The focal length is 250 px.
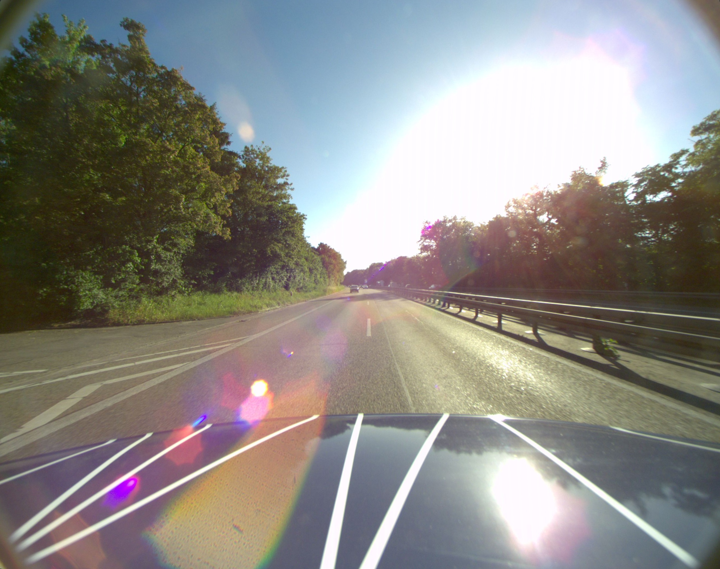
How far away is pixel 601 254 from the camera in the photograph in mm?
22556

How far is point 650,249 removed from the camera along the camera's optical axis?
2316cm

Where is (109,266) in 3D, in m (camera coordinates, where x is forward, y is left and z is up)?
(12.04, 11.99, 0.97)

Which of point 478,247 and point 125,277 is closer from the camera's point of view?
point 125,277

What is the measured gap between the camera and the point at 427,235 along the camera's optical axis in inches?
2444

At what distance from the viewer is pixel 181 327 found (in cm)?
1096

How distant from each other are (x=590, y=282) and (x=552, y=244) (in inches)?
211

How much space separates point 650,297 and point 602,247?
749 centimetres

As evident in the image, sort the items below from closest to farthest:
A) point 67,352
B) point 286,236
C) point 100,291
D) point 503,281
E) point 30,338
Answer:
point 67,352, point 30,338, point 100,291, point 286,236, point 503,281

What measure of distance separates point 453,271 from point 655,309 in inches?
1790

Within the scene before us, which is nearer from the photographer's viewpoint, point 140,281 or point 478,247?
point 140,281

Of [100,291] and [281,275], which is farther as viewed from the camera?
[281,275]

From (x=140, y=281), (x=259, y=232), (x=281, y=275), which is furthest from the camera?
(x=281, y=275)

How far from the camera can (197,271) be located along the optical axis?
52.1ft

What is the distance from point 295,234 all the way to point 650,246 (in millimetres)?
32467

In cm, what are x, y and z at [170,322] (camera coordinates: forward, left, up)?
(1128, 851, -159)

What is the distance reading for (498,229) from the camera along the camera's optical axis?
3855 cm

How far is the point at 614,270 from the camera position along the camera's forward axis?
22855mm

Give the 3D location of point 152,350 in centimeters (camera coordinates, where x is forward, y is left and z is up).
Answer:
(763, 632, -190)

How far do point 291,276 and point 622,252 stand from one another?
35.2 m

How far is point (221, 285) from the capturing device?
17392 mm

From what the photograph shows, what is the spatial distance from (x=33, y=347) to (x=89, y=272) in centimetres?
374

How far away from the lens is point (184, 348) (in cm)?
754
